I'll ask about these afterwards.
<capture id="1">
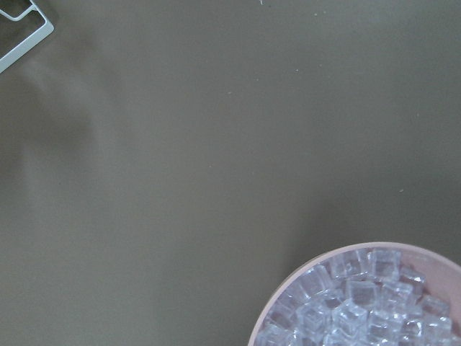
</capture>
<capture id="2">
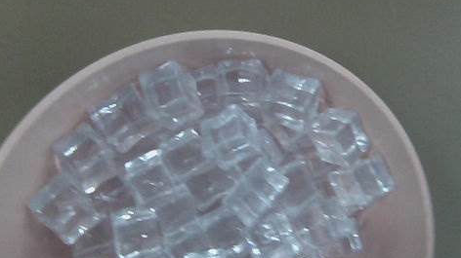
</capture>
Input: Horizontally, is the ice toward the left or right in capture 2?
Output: Left.
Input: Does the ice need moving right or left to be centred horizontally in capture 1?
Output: Left.
